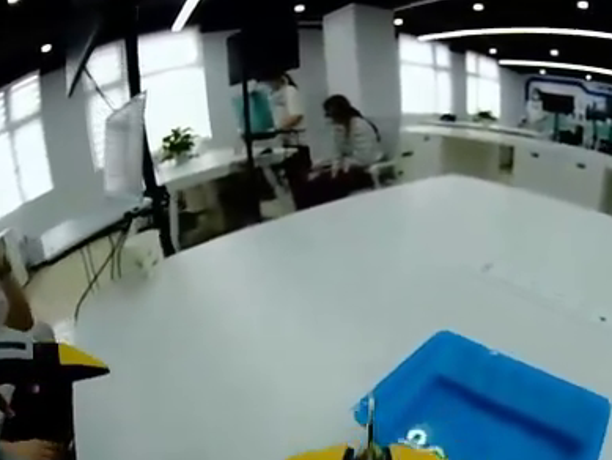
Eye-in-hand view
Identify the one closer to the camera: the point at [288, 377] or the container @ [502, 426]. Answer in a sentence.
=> In the comparison between the point at [288, 377] and the container @ [502, 426], the closer to the camera is the container @ [502, 426].
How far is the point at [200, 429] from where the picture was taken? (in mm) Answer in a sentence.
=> The camera sees the point at [200, 429] at a depth of 254 millimeters.
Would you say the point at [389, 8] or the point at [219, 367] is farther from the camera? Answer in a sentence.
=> Of the two, the point at [389, 8] and the point at [219, 367], the farther is the point at [389, 8].
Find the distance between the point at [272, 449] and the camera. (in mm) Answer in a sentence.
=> Seen from the camera, the point at [272, 449] lies at a depth of 227 millimeters.
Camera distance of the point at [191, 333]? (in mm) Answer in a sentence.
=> From the lens, the point at [191, 333] is about 400 millimeters away.
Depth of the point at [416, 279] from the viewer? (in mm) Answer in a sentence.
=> The point at [416, 279] appears at a camera distance of 449 millimeters.
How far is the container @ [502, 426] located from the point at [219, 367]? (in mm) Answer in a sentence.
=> Measured point to point, the container @ [502, 426] and the point at [219, 367] are 288 millimeters apart.
